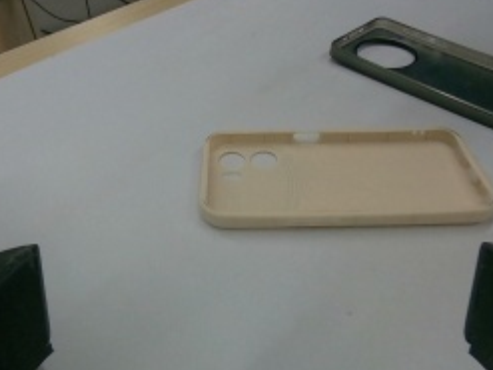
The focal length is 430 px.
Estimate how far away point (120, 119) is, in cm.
33.1
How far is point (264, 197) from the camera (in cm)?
26.5
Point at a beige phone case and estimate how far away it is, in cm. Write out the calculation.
Pixel: (332, 179)
Edge pixels: (202, 180), (485, 177)
Span in pixels = √((485 - 202)² + (180 - 177)²) = 283 px
Real span ≈ 17.4 cm
Depth = focal length · real span / span in pixels = 430 · 17.4 / 283 = 26.4 cm
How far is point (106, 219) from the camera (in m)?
0.259
